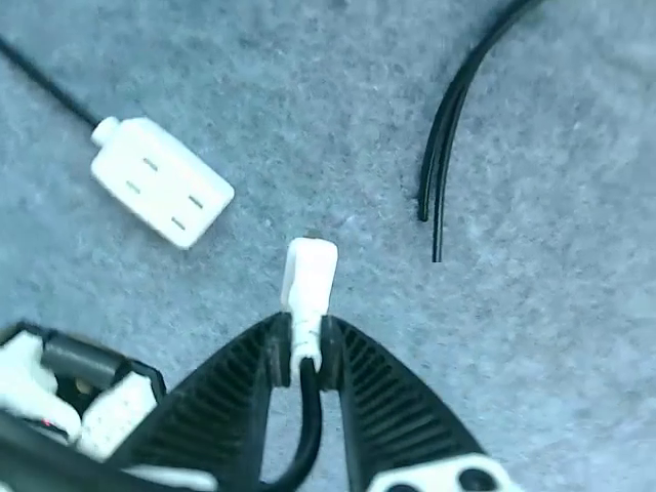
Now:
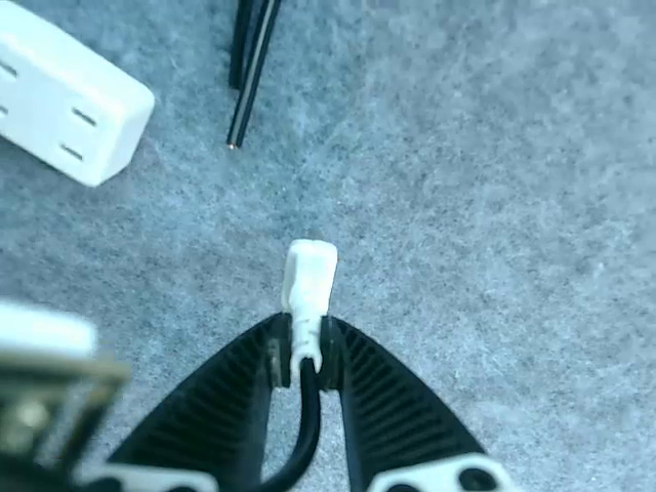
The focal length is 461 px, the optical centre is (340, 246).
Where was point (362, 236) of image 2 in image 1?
[531, 298]
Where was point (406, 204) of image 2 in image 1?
[561, 270]
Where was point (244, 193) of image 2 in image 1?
[439, 286]
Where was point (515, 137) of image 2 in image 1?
[637, 206]
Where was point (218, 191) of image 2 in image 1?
[421, 288]
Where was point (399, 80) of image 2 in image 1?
[542, 188]
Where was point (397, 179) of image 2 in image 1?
[552, 254]
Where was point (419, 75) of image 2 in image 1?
[557, 181]
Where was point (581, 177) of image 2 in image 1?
out of view
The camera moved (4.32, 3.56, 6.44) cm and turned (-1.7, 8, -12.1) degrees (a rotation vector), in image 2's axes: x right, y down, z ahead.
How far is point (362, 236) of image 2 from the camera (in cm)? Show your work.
Match in image 1: (531, 298)
Lens distortion: small
Corrected for the turn = (531, 298) rotated by (1.7, -8, 12.1) degrees = (446, 313)
Shift in x = 446 - 362 = 84 px
Pixels from centre = 446 - 340 = 106 px
Depth = (focal length * move right - pixels from centre * move ahead) / shift = (461 * 4.32 - 106 * 6.44) / 84 = (1991.52 - 682.64) / 84 = 1308.88 / 84 = 15.6 cm
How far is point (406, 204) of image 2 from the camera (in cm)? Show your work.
Match in image 1: (561, 270)
Lens distortion: small
Corrected for the turn = (561, 270) rotated by (1.7, -8, 12.1) degrees = (479, 292)
Shift in y = 292 - 204 = 88 px
Pixels from centre = 292 - 246 = 46 px
Depth = (focal length * move down - pixels from centre * move ahead) / shift = (461 * 3.56 - 46 * 6.44) / 88 = (1641.16 - 296.24) / 88 = 1344.92 / 88 = 15.3 cm
